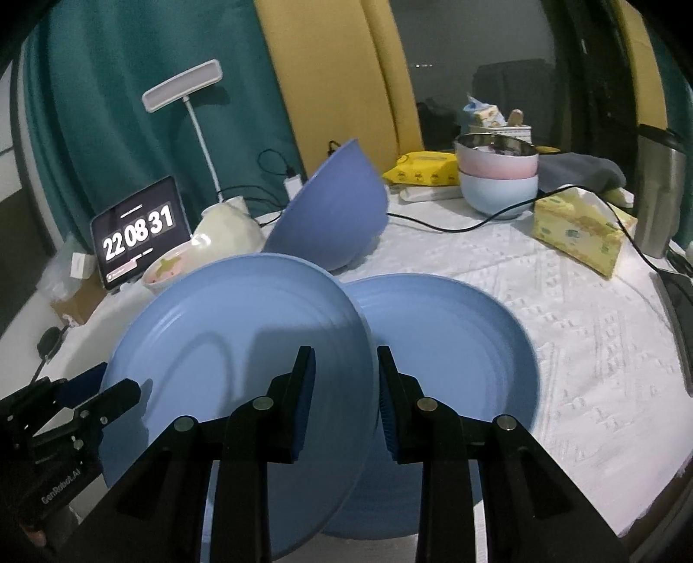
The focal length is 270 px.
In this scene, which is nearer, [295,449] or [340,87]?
[295,449]

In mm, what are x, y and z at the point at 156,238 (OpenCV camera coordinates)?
(-372, -87, 432)

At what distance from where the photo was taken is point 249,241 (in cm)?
25.5

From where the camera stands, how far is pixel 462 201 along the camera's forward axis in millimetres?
375

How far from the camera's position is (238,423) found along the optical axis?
6.4cm

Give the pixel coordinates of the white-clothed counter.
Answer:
[584,347]

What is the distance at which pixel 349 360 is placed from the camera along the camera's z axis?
12.6 centimetres

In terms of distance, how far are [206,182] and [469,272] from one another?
498mm

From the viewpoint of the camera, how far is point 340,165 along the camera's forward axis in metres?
0.210

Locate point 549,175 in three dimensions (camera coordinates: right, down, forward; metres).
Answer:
(0.310, -0.160, 0.285)

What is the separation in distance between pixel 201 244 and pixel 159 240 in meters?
0.313

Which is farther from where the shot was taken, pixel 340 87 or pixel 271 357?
pixel 340 87

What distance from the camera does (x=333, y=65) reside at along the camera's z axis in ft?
1.097

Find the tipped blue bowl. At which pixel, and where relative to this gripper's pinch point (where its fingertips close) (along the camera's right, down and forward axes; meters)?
[334, 207], offset (-0.008, -0.099, 0.087)

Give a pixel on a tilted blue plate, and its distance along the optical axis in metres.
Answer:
(234, 368), 0.148 metres

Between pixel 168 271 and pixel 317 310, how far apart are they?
0.324 metres

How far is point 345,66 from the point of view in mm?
336

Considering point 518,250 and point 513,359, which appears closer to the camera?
point 513,359

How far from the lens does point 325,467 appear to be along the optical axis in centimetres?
9.2

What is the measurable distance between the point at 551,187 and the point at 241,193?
53.8 centimetres
